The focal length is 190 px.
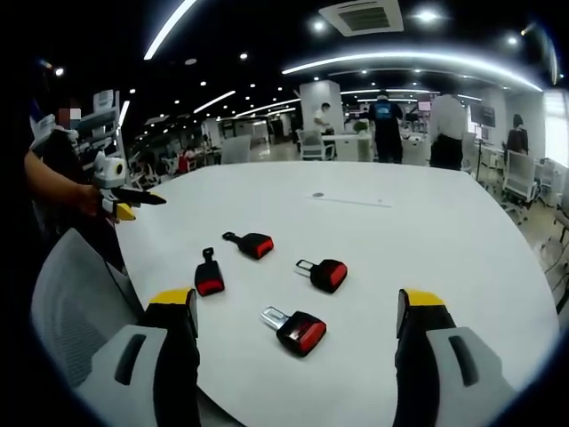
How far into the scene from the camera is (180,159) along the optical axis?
4.762 metres

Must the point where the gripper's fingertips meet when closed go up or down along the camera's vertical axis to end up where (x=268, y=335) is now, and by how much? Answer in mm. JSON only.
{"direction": "down", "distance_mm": 114}

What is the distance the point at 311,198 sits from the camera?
0.673 m

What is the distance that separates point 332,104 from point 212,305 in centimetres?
583.3

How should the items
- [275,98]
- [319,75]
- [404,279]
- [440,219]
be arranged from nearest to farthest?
[404,279] < [440,219] < [319,75] < [275,98]

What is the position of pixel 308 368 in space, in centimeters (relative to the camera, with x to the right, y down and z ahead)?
(2.2, 19.2, 16.5)

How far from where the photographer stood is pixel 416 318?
9.2cm

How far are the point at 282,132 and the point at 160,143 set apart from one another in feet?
14.920

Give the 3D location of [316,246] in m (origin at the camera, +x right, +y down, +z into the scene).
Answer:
(0.059, 0.081, 0.405)

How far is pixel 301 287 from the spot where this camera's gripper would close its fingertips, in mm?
190

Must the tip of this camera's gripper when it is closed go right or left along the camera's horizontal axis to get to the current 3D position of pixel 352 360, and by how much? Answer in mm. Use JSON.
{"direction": "right", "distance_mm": 72}

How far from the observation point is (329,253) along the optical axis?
37.7 centimetres

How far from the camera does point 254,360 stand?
0.181m

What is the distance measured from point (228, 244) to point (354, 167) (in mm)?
871

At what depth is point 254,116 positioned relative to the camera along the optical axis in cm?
624.7

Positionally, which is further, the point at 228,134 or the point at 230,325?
the point at 228,134

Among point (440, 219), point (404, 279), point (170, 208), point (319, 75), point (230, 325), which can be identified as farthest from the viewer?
point (319, 75)

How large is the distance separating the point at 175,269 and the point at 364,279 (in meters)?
0.411

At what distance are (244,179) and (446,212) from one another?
1053 millimetres

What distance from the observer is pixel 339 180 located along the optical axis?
0.856 metres

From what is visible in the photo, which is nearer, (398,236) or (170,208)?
(398,236)

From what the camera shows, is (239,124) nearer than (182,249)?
No

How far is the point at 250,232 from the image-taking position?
1.659 feet

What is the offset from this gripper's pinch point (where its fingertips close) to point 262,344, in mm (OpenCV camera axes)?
(-41, 121, 79)

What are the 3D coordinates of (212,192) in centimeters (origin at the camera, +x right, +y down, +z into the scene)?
(-41.8, -9.4, 95.4)

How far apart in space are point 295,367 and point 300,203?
0.530 m

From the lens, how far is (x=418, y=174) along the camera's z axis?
2.702 feet
